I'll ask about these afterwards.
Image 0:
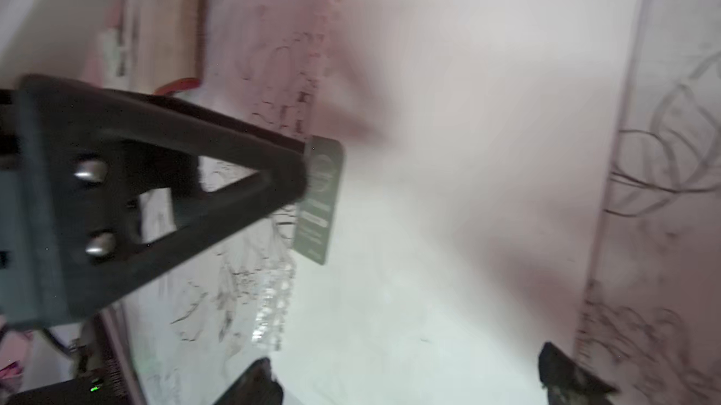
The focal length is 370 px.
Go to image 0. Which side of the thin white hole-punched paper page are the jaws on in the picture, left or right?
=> Left.
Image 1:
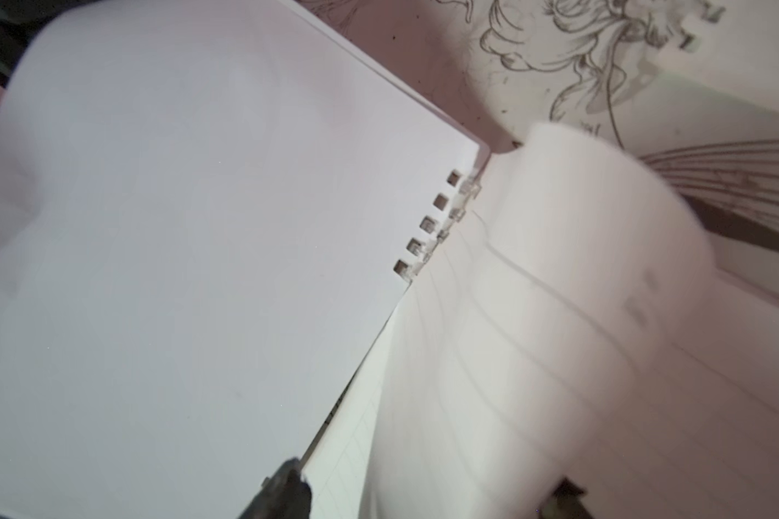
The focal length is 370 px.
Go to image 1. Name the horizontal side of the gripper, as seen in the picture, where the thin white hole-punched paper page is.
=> Left.
